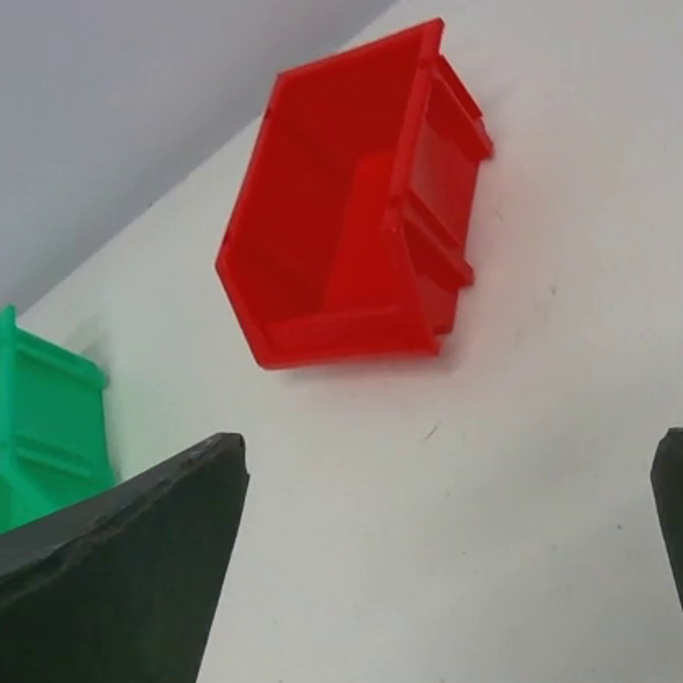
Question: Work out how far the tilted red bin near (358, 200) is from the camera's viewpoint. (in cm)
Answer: Depth: 46.0 cm.

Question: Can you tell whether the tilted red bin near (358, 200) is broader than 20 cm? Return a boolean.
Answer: false

